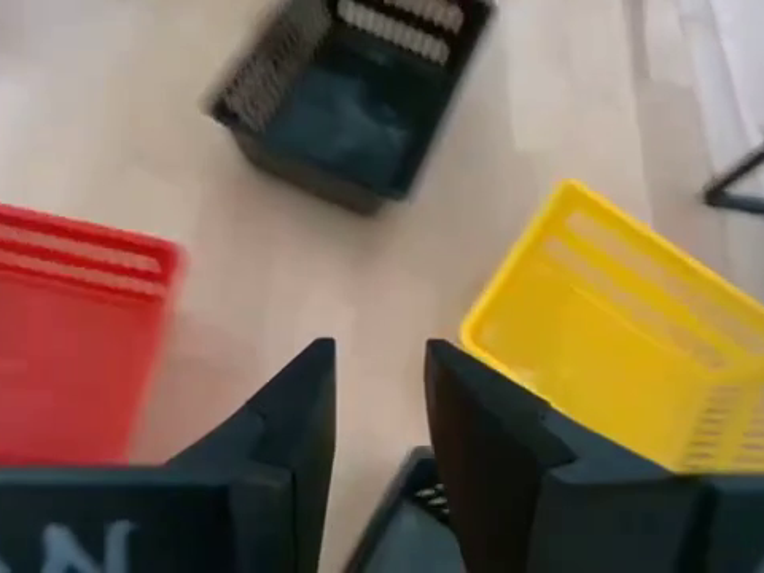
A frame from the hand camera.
**Question:** Estimate the distance from the fingertips to the yellow basket near 651,350. No need to be exact.
**Answer:** Looks like 260 millimetres.

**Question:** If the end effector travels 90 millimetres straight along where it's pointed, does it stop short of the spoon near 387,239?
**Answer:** I can't tell, because I don't see any spoon.

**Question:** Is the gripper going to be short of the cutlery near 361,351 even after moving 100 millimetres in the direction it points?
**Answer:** I don't see any cutlery in this image.

